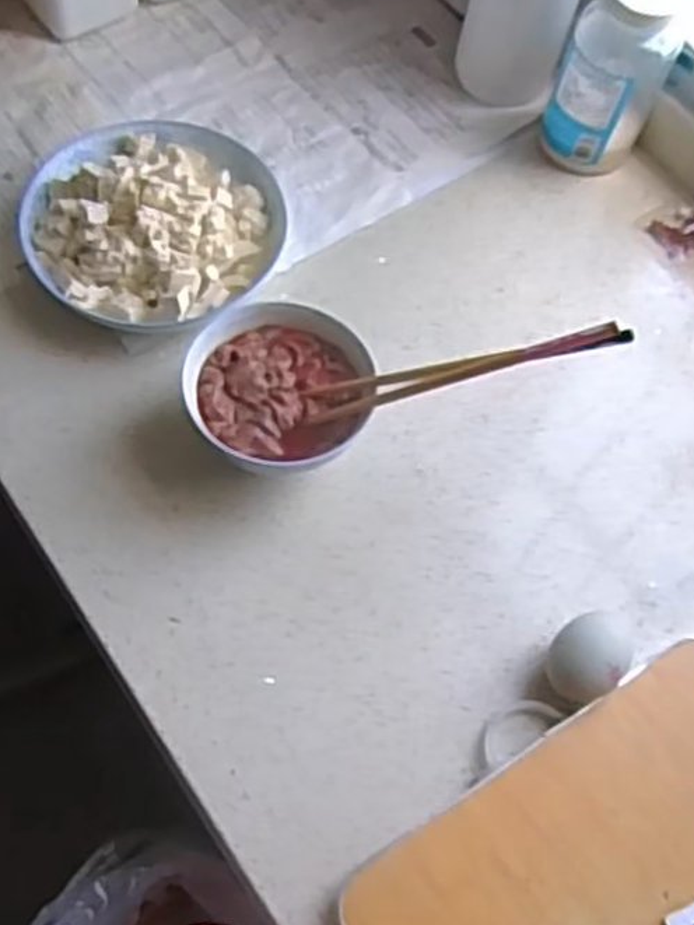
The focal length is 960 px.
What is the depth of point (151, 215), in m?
0.691
